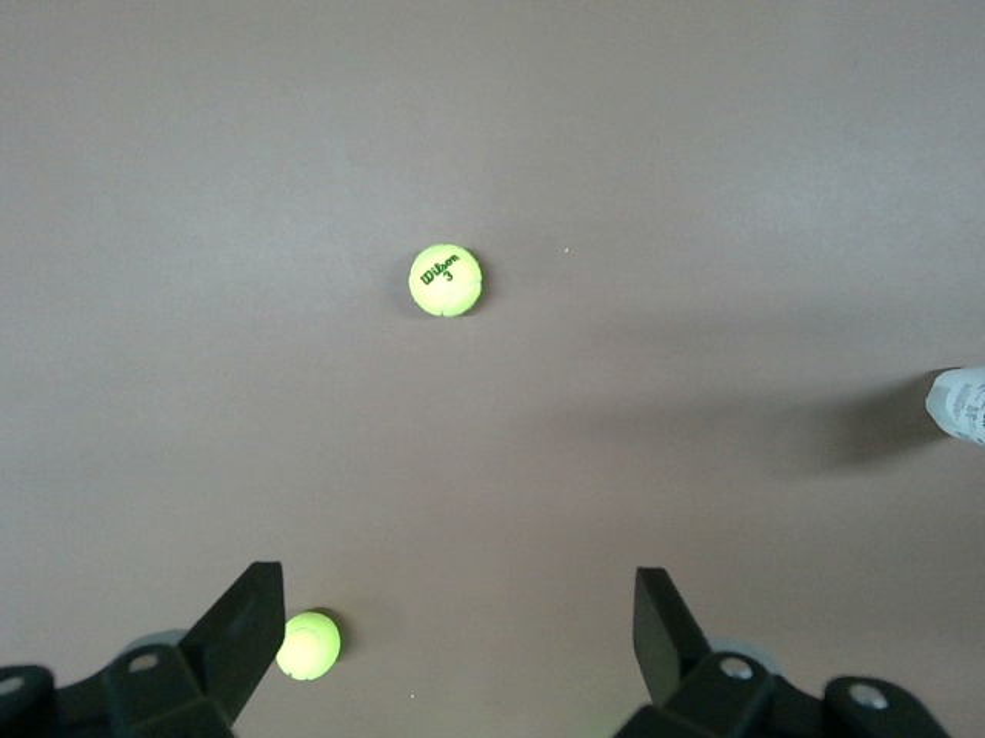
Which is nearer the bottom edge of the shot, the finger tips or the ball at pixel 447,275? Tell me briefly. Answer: The finger tips are nearer the bottom of the shot than the ball at pixel 447,275.
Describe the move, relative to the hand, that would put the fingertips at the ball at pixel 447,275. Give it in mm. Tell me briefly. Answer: It needs 37 millimetres to the left, 120 millimetres up and 396 millimetres forward.
